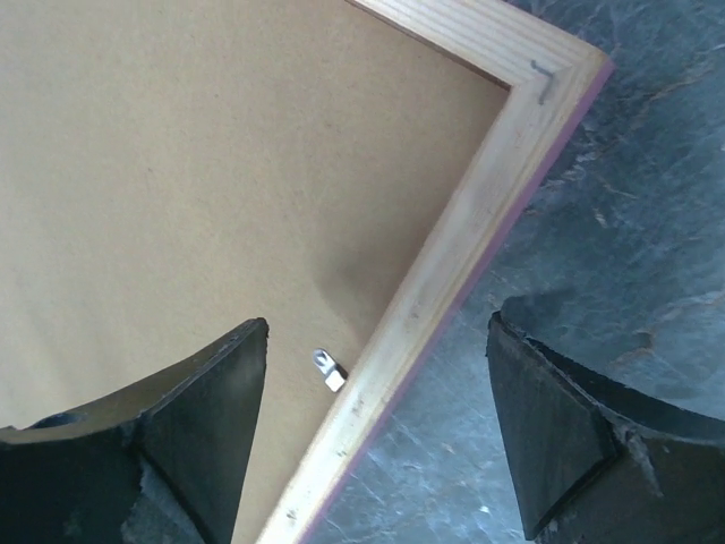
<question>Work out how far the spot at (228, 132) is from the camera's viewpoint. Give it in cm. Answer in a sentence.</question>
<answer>The distance from the camera to the spot at (228, 132) is 18.9 cm.</answer>
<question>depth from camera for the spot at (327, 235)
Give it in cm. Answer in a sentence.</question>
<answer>The spot at (327, 235) appears at a camera distance of 17.3 cm.</answer>
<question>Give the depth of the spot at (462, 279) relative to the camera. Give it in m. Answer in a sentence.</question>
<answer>The depth of the spot at (462, 279) is 0.148 m.</answer>
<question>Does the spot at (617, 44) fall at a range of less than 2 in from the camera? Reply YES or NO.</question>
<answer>NO</answer>
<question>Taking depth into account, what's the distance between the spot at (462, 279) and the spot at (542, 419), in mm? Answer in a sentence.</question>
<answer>The spot at (462, 279) and the spot at (542, 419) sit about 58 mm from each other.</answer>
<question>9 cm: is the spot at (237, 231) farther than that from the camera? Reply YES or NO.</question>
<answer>YES</answer>
